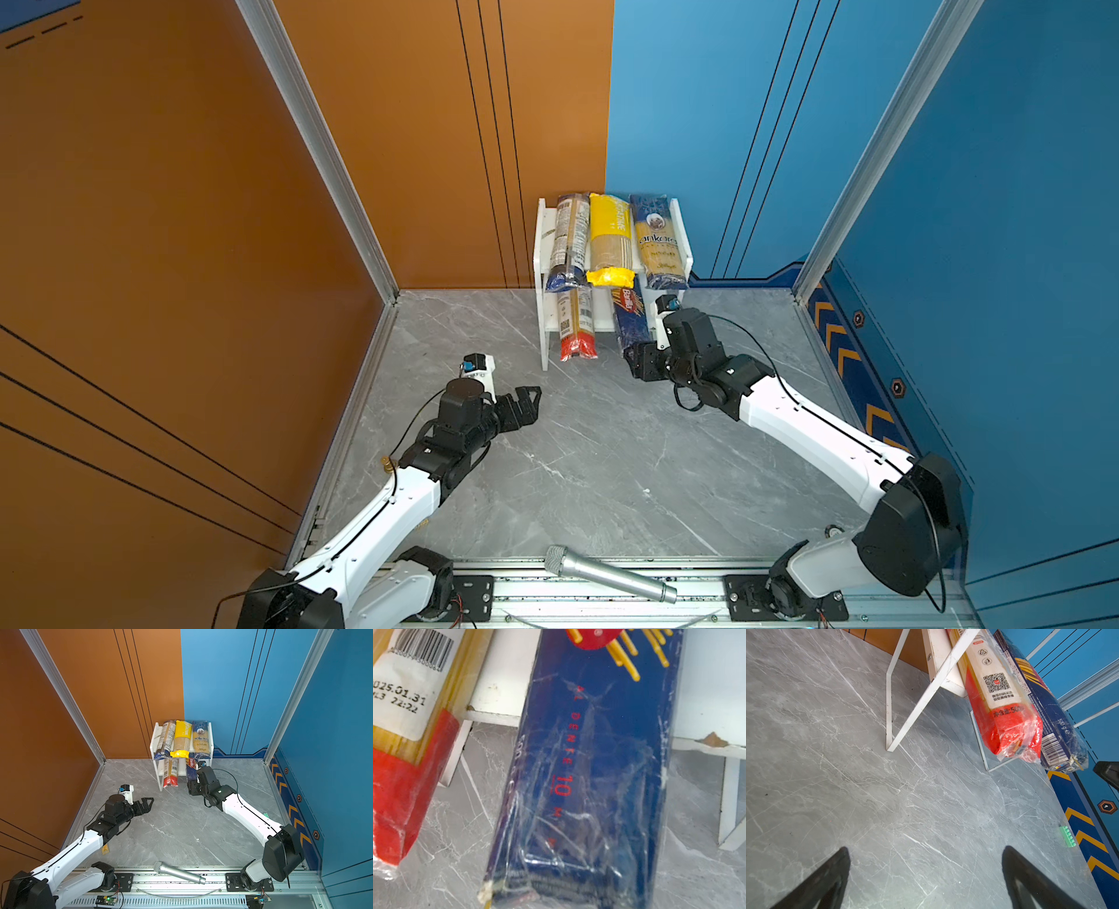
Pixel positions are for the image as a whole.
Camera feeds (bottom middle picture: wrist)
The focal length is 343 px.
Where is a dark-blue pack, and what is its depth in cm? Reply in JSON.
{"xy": [593, 767], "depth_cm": 11.9}
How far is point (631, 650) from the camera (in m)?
0.137
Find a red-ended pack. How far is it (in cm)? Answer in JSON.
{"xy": [400, 645], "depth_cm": 17.6}
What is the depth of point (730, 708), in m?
0.162
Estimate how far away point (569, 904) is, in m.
0.115
